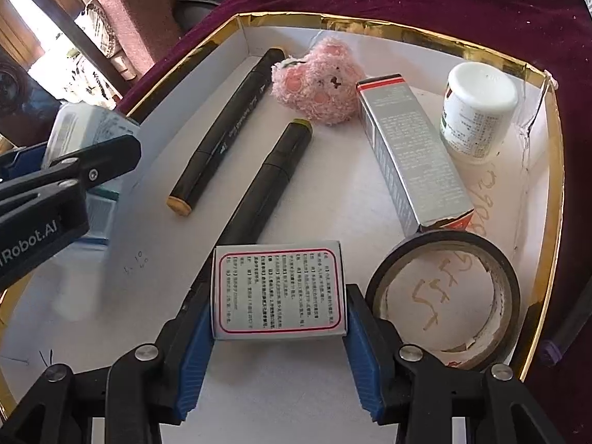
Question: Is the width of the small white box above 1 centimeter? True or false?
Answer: True.

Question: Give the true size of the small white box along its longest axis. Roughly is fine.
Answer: Approximately 4 centimeters.

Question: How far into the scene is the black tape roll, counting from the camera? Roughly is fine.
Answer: Roughly 12 centimeters from the viewpoint.

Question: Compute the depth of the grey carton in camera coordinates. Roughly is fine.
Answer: It's about 12 centimeters away.

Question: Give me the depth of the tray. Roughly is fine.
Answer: Around 16 centimeters.

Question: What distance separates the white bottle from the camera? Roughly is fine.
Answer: I'd say 10 centimeters.

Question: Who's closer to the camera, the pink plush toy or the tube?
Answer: The tube is closer to the camera.

